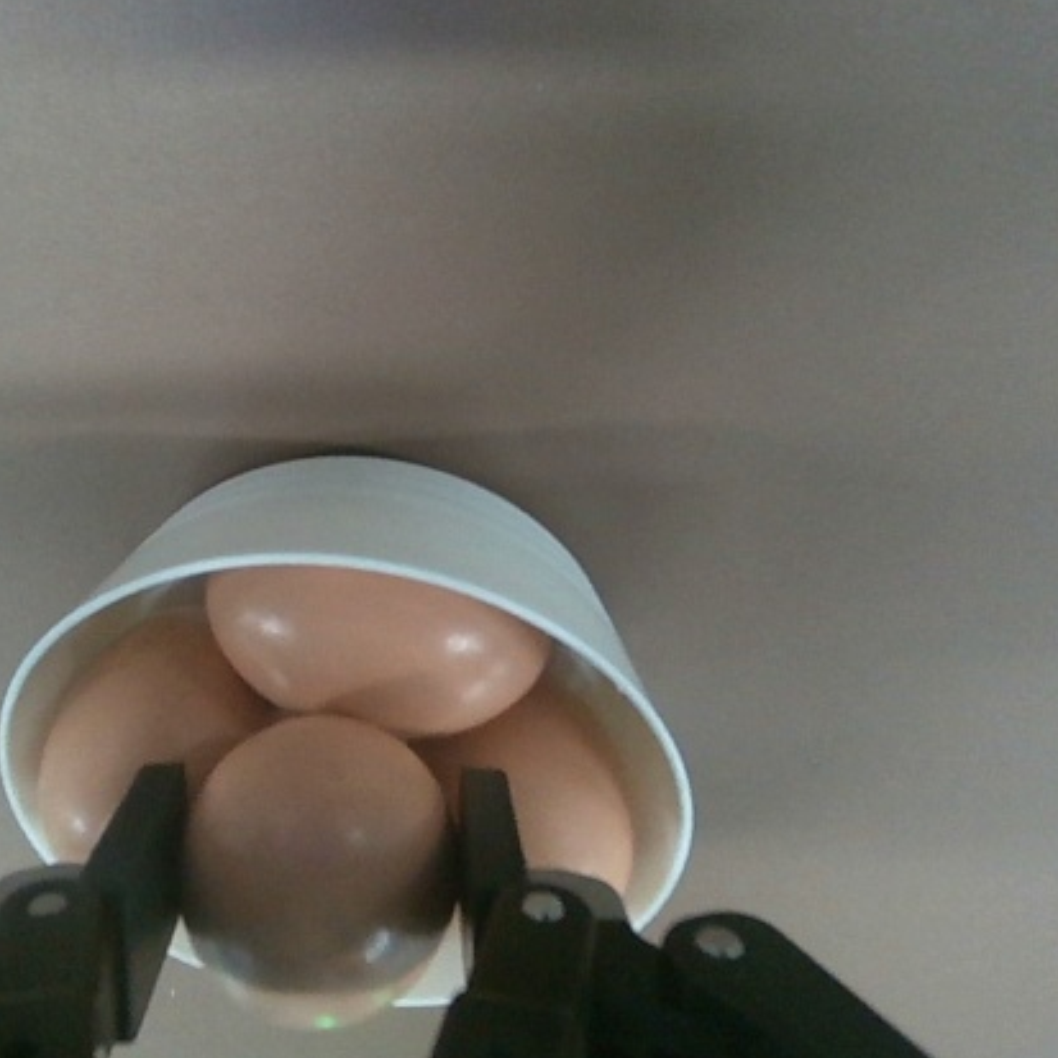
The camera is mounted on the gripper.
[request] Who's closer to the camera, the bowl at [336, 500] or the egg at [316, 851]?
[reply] Looks like the egg.
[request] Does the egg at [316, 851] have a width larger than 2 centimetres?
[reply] yes
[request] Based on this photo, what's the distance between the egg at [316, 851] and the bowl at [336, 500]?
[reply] It comes to 52 millimetres.
